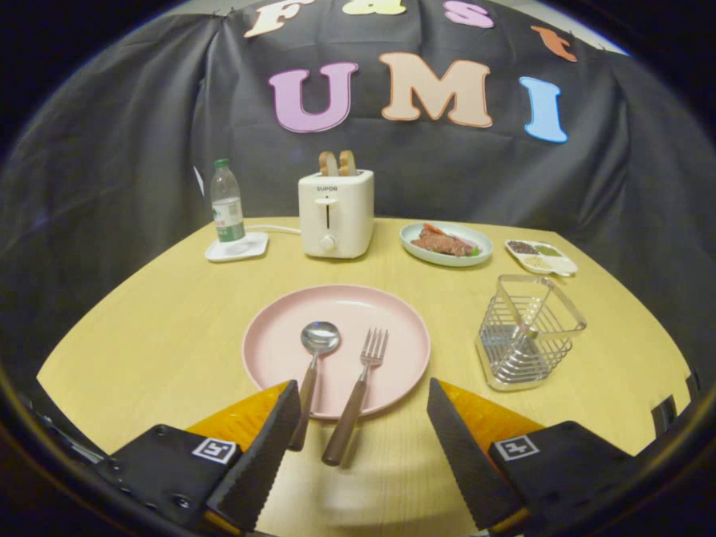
Question: Estimate how far the spot at pixel <483, 458> lies from the spot at pixel <242, 135> in the physical scene. Use a full sentence.
Answer: The 3D distance between the spot at pixel <242, 135> and the spot at pixel <483, 458> comes to 100.9cm.

Question: I'd like the distance from the camera to the spot at pixel <242, 135>. Use a full sentence.
Answer: The spot at pixel <242, 135> sits 73.4cm from the camera.

Question: What depth does the camera see the spot at pixel <393, 458> at? Use a full sentence.
Answer: From where the picture was taken, the spot at pixel <393, 458> is about 15.8cm away.

Question: How far back from the lens is the spot at pixel <309, 164>? Use a full sentence.
Answer: The camera is separated from the spot at pixel <309, 164> by 77.5cm.

Question: Let me know the depth of the spot at pixel <389, 236>. Use a full sentence.
Answer: The photo places the spot at pixel <389, 236> at a depth of 61.5cm.

Question: depth of the spot at pixel <264, 417>
Use a full sentence.
Answer: In camera coordinates, the spot at pixel <264, 417> has a depth of 9.5cm.

Question: What's the distance to the spot at pixel <483, 458> from the camera position? Use a full sentence.
Answer: Along the camera's viewing axis, the spot at pixel <483, 458> is 5.7cm out.

